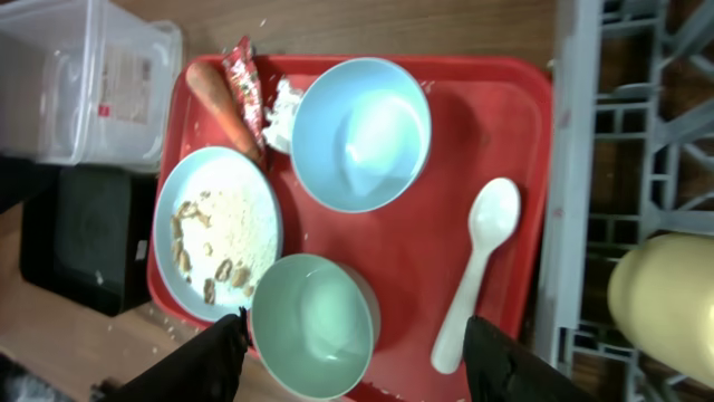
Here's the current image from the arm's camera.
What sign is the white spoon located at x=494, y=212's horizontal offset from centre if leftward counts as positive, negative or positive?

negative

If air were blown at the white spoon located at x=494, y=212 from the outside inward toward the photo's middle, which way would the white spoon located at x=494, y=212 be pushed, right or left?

left

